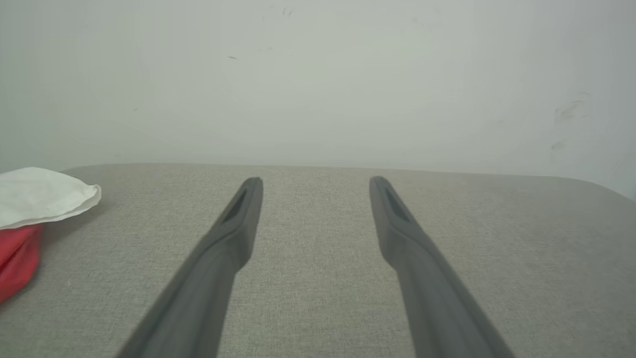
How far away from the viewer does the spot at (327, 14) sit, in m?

0.517

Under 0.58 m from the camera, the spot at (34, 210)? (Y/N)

Y

